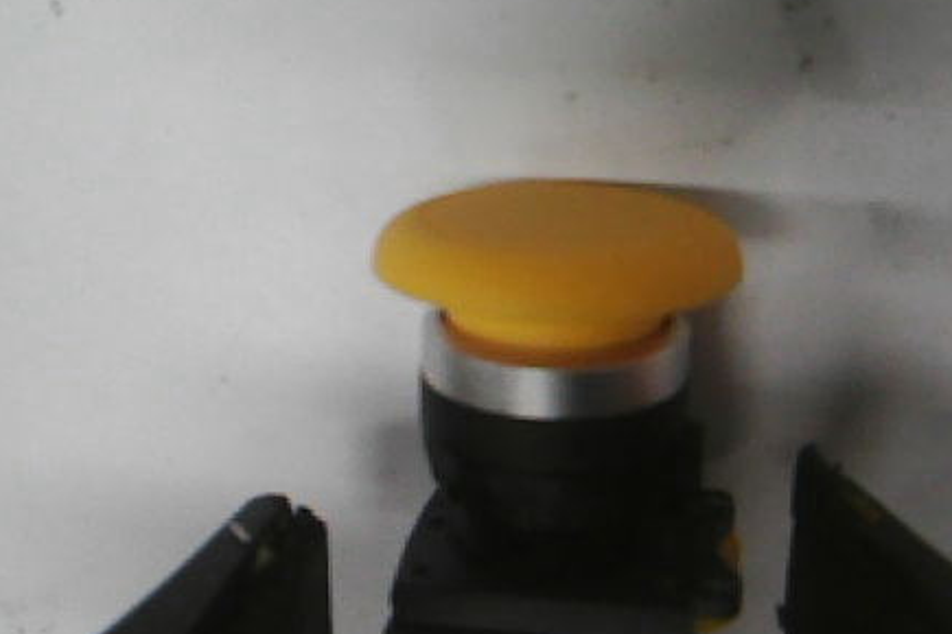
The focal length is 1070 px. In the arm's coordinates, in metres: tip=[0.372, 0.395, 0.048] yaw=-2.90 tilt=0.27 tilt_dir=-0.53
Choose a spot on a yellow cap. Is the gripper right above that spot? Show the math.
Yellow cap: pixel (548, 272)
Going straight down, the gripper lands at: (557, 569)
Offset right in the picture ≈ 0.001 m
Offset up in the picture ≈ 0.035 m
Picture right, in the arm's axes = (cos(yaw), sin(yaw)) = (cos(-2.90), sin(-2.90)) = (-0.971, -0.239)
Picture up, in the arm's axes = (-sin(yaw), cos(yaw)) = (0.239, -0.971)
Move = offset right × picture right + offset up × picture up = 0.001 × (-0.971, -0.239) + 0.035 × (0.239, -0.971) = (0.007, -0.034) m
New position = tip + move = (0.372, 0.395) + (0.007, -0.034) = (0.379, 0.361) m
Length of the move = √(0.007² + (-0.034)²) = 0.035 m
Lined up (within 0.02 m)? 0.035 ≥ 0.02, so no
